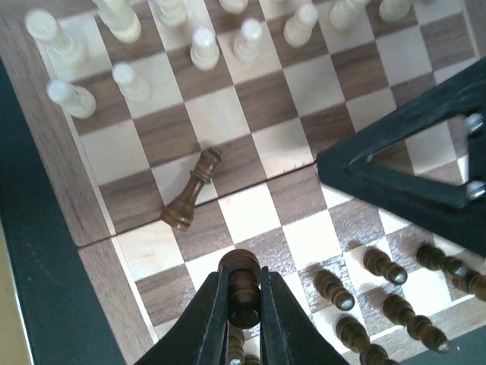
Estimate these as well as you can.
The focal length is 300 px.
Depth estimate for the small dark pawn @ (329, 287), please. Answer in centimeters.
The camera is 17.2 cm from the small dark pawn @ (329, 287).
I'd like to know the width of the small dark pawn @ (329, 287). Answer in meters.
I'd estimate 0.013 m.
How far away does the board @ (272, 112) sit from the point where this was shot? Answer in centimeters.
The camera is 17.6 cm from the board @ (272, 112).
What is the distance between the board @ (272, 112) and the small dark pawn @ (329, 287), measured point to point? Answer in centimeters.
Somewhere around 10.7 cm.
